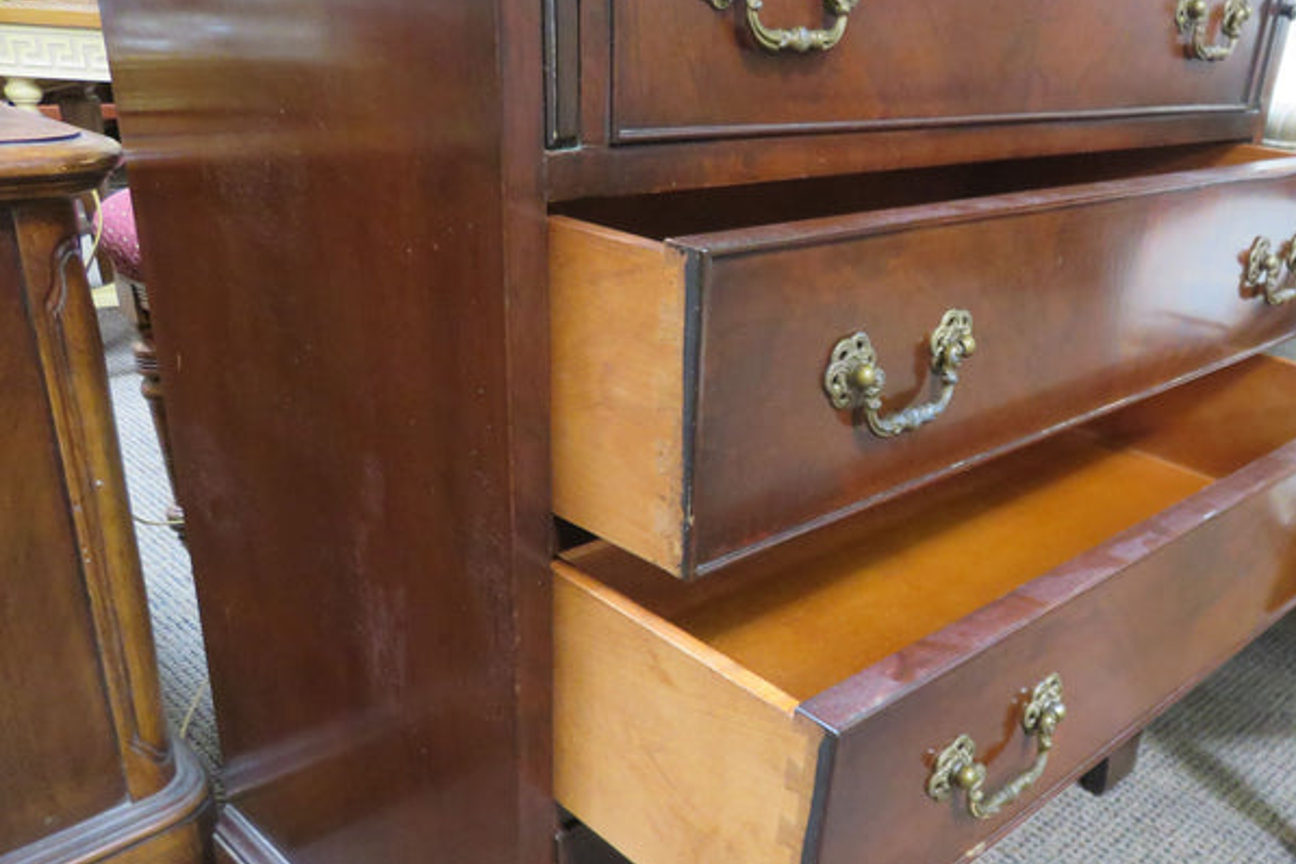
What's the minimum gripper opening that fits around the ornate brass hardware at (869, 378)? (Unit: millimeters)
90 mm
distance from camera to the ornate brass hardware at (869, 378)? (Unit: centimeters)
94.8 cm
